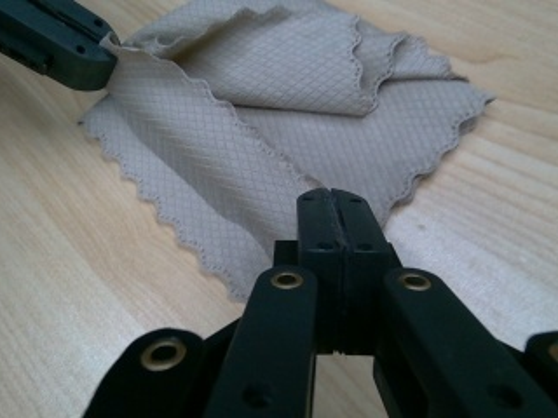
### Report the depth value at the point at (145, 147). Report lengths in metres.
0.159 m from the camera.

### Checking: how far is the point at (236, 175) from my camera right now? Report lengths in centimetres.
I'd say 11.7 cm.

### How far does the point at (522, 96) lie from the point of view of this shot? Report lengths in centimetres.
Depth: 14.4 cm.

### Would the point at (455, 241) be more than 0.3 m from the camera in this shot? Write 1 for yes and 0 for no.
0

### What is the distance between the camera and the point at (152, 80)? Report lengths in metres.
0.138 m, roughly.

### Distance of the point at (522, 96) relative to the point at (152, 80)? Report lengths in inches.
Just about 5.6 in.

